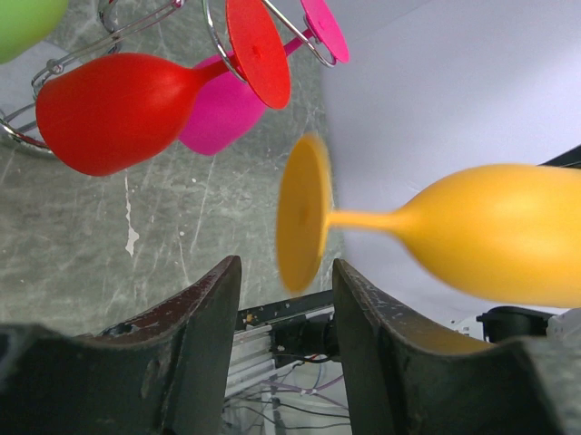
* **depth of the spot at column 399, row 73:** 920 mm
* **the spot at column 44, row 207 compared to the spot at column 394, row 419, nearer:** The spot at column 394, row 419
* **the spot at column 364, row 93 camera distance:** 979 mm
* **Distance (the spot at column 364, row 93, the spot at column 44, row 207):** 827 mm
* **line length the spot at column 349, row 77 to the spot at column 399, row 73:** 149 mm
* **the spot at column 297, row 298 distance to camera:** 752 mm
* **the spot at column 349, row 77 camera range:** 1011 mm
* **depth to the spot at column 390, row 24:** 940 mm
